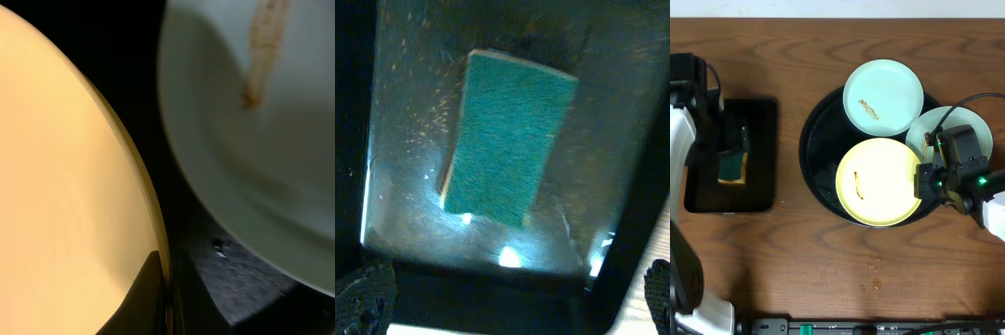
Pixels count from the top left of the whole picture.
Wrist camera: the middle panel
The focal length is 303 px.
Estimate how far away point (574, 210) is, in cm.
20.9
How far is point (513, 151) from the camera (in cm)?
16.1
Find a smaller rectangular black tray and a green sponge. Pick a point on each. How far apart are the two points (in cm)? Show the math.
Smaller rectangular black tray: at (658, 140), depth ≈ 18.4 cm
Green sponge: at (506, 138), depth ≈ 15.8 cm
Difference across the image ≈ 9.1 cm
Depth difference = 18.4 − 15.8 = 2.6 cm
Straight-line distance = √(difference across the image² + depth difference²) = √(9.1² + 2.6²) = 9.5 cm
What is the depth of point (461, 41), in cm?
16.9
